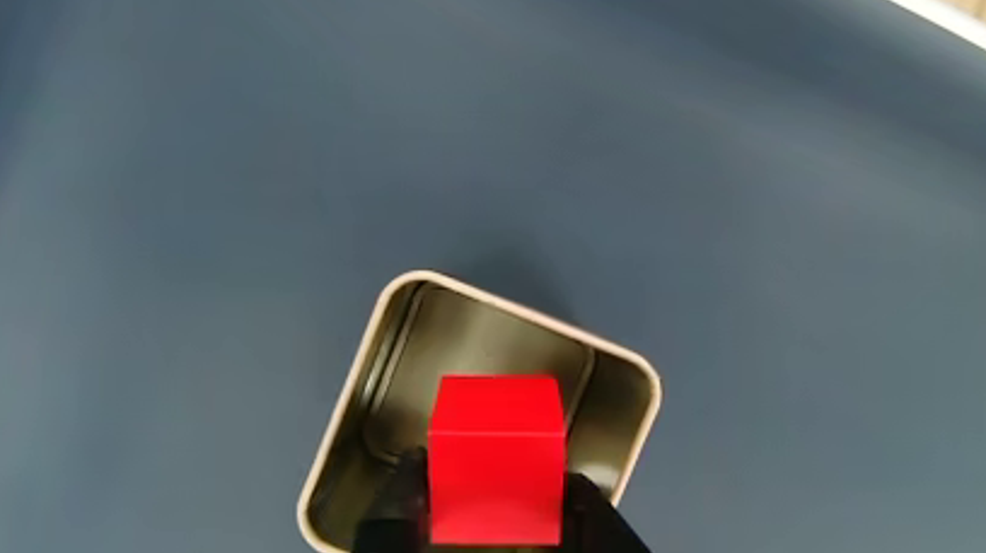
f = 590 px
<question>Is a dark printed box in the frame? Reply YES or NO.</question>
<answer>NO</answer>
<question>Estimate the red cube's real width, not how big it looks in the image. (Unit: cm) No need to be exact. Don't use digits.</question>
<answer>Three centimetres</answer>
